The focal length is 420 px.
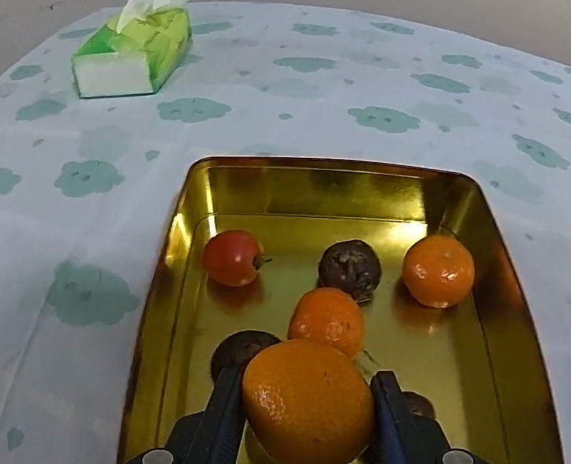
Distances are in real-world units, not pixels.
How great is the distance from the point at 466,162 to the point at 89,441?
13.36 inches

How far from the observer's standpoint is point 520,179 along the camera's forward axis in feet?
1.053

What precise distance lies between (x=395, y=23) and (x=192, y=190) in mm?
509

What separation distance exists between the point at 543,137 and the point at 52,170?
1.574 feet

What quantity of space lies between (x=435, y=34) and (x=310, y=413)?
24.71 inches

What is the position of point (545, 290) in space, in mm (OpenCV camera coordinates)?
(175, 36, 239)

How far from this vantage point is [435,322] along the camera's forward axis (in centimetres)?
22.1

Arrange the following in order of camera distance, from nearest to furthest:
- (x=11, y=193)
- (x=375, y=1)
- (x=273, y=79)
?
(x=11, y=193) → (x=273, y=79) → (x=375, y=1)

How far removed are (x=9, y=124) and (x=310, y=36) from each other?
38.4cm

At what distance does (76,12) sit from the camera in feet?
2.798

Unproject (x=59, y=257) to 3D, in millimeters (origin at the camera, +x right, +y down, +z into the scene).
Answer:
(-151, 14, 248)

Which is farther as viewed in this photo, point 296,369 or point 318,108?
point 318,108

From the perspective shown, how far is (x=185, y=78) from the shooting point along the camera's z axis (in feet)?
1.365

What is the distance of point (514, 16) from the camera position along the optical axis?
68.7cm

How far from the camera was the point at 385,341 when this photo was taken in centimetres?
21.3

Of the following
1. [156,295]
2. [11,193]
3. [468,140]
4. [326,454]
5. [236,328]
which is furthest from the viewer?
[468,140]

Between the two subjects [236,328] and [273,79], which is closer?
[236,328]

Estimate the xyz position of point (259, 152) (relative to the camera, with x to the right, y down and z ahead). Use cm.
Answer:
(-2.0, -6.3, 32.5)

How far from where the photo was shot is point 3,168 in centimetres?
31.6

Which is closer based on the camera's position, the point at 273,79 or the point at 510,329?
the point at 510,329

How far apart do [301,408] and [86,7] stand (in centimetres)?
108.9

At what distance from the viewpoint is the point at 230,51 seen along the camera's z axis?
18.38 inches

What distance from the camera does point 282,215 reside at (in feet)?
0.879
